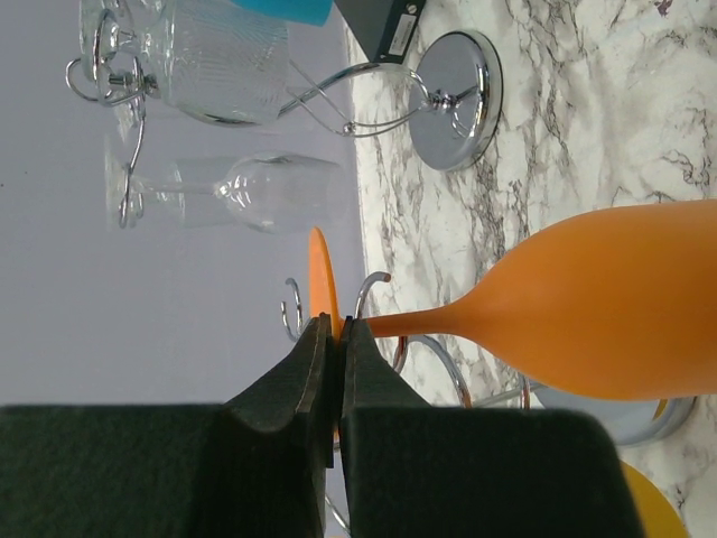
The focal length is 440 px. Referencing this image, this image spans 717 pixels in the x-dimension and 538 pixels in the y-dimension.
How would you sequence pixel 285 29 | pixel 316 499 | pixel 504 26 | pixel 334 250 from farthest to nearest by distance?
pixel 334 250, pixel 504 26, pixel 285 29, pixel 316 499

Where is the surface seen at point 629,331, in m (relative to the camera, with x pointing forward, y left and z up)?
(0.143, -0.088, -0.019)

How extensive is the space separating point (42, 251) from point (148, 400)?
0.245 metres

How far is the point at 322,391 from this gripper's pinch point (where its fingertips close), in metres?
0.063

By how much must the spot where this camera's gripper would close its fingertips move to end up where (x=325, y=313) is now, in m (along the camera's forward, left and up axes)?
(-0.003, 0.005, 0.006)

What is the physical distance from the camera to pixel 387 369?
9.9 centimetres

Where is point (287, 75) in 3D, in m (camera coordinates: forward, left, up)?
(0.277, 0.047, 0.126)

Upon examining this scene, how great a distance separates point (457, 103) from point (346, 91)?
1.131ft

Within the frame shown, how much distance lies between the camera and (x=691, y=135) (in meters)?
0.281

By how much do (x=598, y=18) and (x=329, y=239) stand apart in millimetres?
494

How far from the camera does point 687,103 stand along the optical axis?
0.281 meters

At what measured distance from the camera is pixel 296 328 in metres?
0.714

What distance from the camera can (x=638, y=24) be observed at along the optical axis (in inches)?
11.97

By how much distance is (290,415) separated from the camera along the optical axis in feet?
0.236

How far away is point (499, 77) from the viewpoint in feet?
1.386

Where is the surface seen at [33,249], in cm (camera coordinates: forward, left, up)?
(56.6, 42.9, 3.3)

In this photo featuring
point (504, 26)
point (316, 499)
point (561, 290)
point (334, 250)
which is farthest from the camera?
point (334, 250)

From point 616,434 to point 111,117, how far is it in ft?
2.279

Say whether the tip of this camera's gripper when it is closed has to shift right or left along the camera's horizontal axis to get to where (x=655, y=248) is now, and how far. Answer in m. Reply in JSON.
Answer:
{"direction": "right", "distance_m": 0.106}

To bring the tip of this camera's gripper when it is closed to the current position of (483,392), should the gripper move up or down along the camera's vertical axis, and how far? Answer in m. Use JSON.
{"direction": "down", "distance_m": 0.116}

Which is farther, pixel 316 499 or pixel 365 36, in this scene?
pixel 365 36

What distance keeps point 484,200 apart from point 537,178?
2.90 inches

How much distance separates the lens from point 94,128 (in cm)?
59.5

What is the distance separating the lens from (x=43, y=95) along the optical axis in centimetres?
57.1

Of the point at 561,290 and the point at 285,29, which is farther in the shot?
the point at 285,29

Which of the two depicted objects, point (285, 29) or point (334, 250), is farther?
point (334, 250)

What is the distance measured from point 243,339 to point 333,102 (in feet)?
1.366
